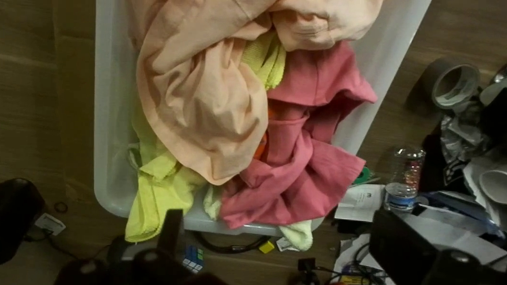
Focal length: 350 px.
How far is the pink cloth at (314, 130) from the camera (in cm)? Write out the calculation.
Physical size ≈ 20.1 cm
Edge pixels: (271, 224), (352, 50)
Size in the image = sqrt((352 - 271)^2 + (224 - 50)^2) = 192 px
Distance = focal length * physical size / size in the image = 350 * 20.1 / 192 = 36.6 cm
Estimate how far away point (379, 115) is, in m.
0.738
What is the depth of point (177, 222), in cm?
14.3
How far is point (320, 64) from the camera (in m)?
0.337
